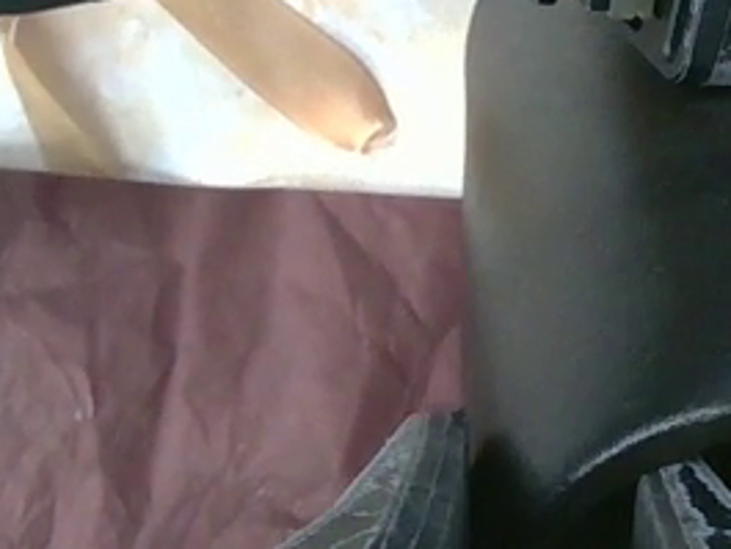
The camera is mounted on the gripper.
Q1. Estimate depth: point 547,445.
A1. Roughly 13 centimetres.

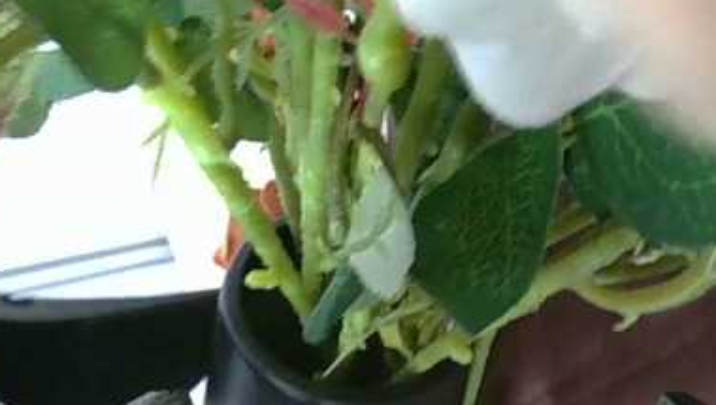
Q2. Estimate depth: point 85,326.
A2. Roughly 24 centimetres.

